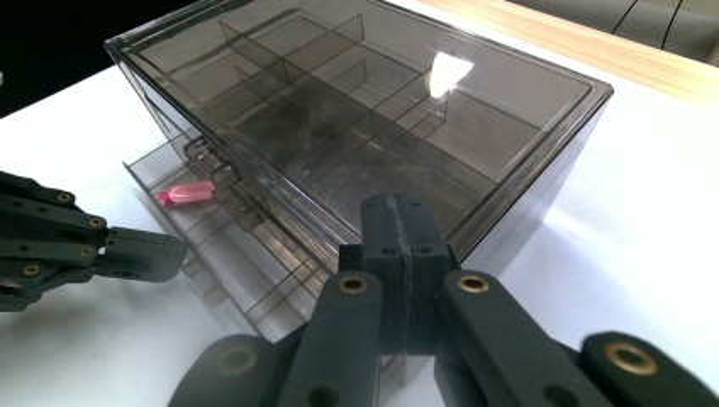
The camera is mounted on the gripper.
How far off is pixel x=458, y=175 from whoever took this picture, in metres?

0.138 m.

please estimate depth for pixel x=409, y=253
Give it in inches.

3.1 in.

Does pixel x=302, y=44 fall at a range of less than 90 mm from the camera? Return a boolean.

False

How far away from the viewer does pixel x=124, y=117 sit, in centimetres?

33.8 cm.

